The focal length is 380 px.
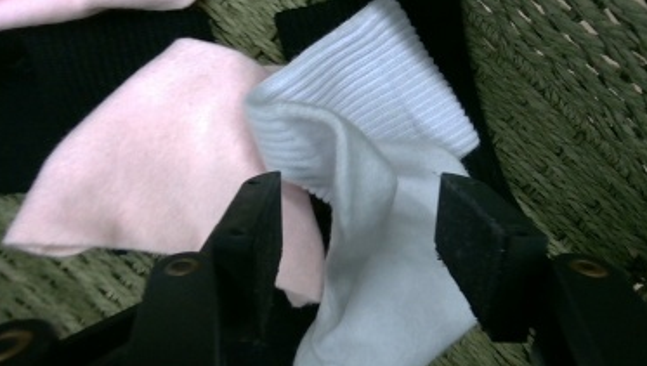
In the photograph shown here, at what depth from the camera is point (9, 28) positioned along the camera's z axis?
5.24 inches

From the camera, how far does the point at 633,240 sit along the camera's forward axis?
16.4 cm

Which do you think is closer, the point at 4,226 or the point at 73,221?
the point at 73,221

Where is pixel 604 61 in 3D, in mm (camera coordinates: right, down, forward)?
(91, -39, 120)

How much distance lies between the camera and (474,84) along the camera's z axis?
0.511 feet

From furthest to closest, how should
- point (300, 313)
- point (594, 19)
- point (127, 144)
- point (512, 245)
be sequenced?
point (300, 313)
point (127, 144)
point (594, 19)
point (512, 245)

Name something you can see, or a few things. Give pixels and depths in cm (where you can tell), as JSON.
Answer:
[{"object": "white sock", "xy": [368, 231]}, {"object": "pink sock", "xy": [151, 163], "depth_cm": 13.2}]

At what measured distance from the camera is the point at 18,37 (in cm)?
13.9

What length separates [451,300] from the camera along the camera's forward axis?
0.146 metres

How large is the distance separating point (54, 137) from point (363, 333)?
138 millimetres

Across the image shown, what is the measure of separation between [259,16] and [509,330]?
14.6 centimetres

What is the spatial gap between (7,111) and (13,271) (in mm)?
73

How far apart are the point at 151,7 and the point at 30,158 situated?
0.080m

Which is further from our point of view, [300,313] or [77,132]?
[300,313]

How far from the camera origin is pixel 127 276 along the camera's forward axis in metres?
0.172

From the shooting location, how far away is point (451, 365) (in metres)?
0.173

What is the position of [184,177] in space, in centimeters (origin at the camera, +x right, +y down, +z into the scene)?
(-4.9, -0.2, 13.4)

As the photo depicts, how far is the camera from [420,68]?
0.139 m
